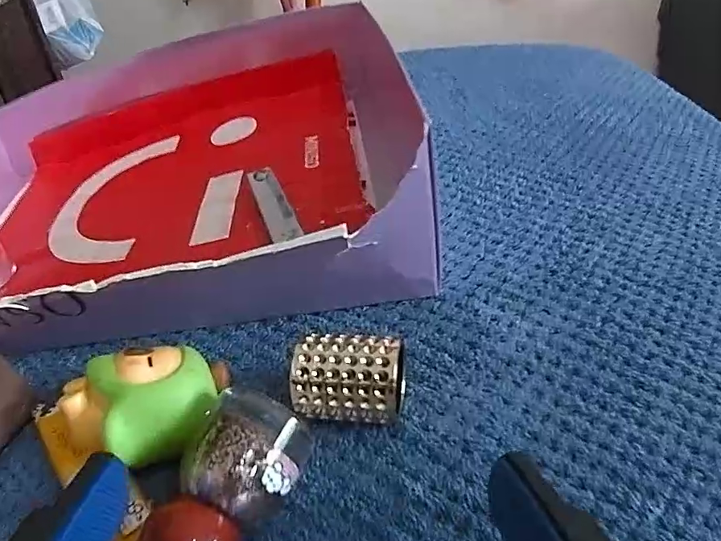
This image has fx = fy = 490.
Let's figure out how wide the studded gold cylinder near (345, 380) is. The studded gold cylinder near (345, 380) measures 31 mm across.
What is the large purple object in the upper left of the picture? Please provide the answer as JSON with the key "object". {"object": "box"}
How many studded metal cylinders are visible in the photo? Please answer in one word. One
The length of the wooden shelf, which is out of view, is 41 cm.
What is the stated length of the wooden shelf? The stated length of the wooden shelf is 41 cm.
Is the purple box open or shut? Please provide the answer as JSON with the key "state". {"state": "open"}
